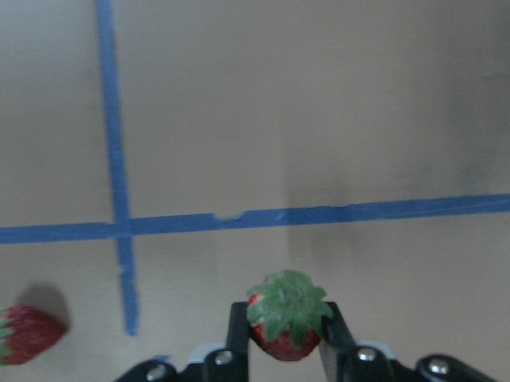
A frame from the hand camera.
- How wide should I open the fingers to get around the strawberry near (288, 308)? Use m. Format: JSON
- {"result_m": 0.035}
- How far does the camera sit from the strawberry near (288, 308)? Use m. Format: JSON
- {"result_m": 0.143}
